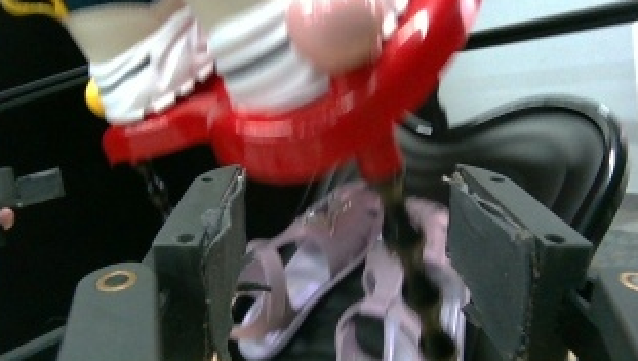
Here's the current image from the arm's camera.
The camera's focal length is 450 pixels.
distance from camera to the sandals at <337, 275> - 362mm
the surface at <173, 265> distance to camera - 73mm
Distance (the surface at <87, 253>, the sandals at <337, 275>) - 1026mm
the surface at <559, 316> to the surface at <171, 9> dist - 248mm
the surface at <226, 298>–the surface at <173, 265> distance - 17mm
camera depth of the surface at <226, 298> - 86mm
